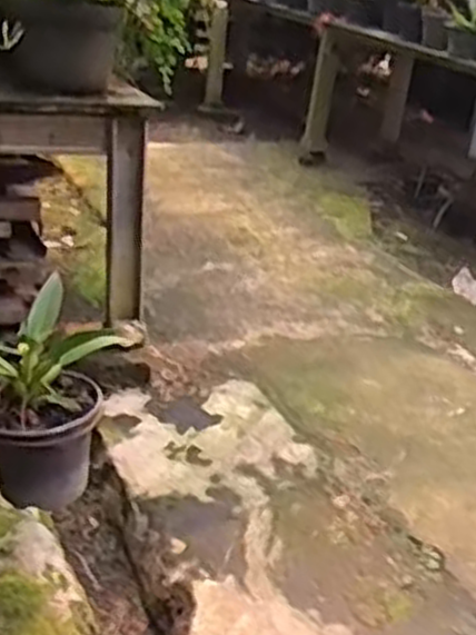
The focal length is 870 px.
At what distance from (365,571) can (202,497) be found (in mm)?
313

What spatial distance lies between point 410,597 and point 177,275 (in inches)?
54.11

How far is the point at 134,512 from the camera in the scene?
1.450 meters

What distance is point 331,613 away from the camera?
4.106 ft

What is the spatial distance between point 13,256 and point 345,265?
1.092 m

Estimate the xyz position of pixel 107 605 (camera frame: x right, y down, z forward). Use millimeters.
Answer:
(-207, 460, 1360)

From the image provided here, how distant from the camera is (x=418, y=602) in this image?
4.217ft

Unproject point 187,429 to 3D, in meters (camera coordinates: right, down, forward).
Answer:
(-0.098, 0.222, 1.694)

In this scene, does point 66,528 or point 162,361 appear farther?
point 162,361

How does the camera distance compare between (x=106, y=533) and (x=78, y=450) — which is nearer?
(x=78, y=450)

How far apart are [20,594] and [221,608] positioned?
0.292 m

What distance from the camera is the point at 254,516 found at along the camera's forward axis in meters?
1.454

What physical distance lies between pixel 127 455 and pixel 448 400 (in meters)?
0.739

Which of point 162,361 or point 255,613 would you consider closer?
point 255,613

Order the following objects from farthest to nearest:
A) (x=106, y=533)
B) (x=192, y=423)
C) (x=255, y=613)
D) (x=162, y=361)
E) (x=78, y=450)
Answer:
1. (x=162, y=361)
2. (x=192, y=423)
3. (x=106, y=533)
4. (x=255, y=613)
5. (x=78, y=450)

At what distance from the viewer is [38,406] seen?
1.135 meters

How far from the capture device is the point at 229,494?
1512mm

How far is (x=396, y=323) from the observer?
7.592ft

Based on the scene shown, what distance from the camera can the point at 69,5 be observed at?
1738mm

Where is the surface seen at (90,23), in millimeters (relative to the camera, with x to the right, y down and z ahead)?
(-287, -572, 1779)

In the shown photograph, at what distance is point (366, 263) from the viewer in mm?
2712

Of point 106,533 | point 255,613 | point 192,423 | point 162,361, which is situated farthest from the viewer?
point 162,361

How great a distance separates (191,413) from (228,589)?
520 mm
